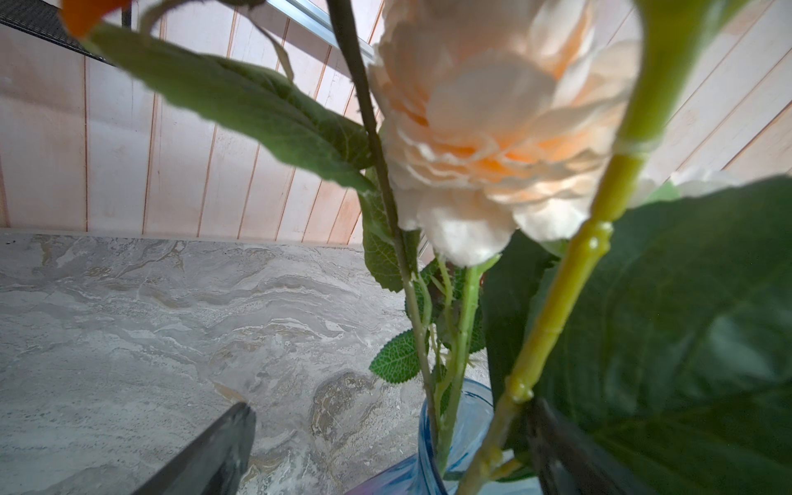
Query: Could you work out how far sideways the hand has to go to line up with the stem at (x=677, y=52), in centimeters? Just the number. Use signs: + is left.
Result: -4.5
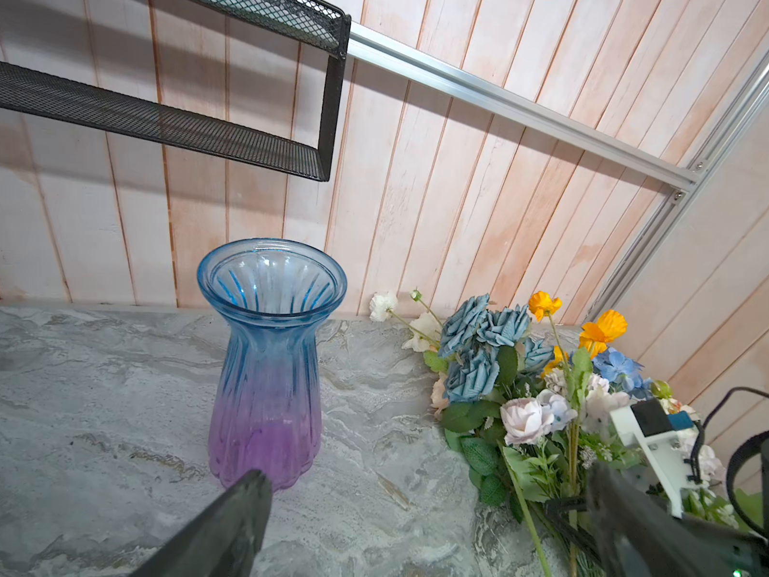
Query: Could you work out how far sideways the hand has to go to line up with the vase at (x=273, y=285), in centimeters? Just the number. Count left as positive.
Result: 12.5
